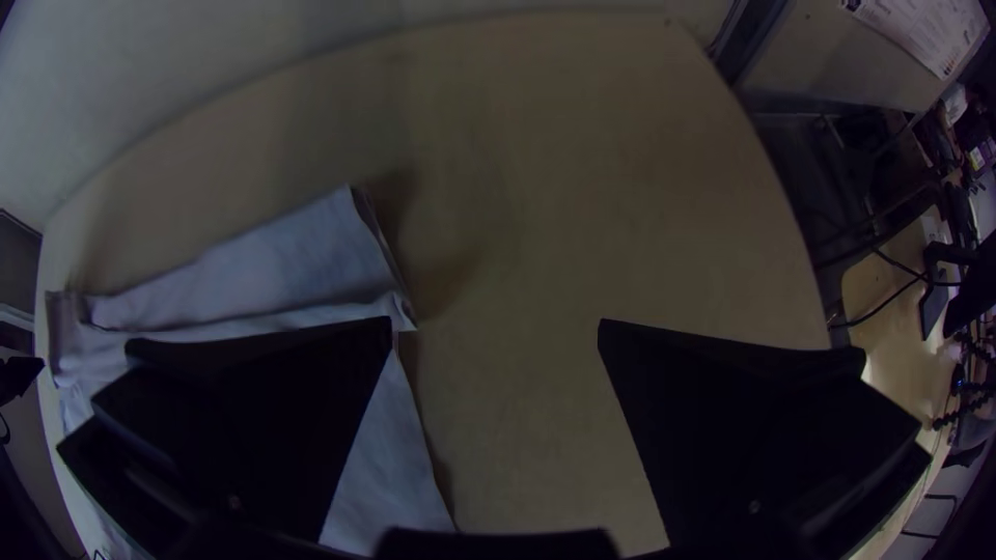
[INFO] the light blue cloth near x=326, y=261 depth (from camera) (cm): 22.1
